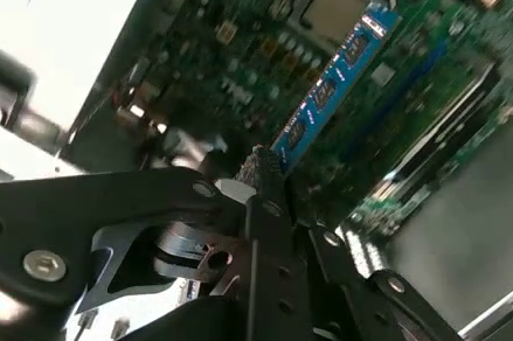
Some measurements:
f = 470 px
- If a curtain were drawn across the photo starting from the right edge, would the ram be hidden before the centre is?
- yes
- If this image were projected onto a see-through screen, is the ram on the right or left for viewers behind the screen?
- left
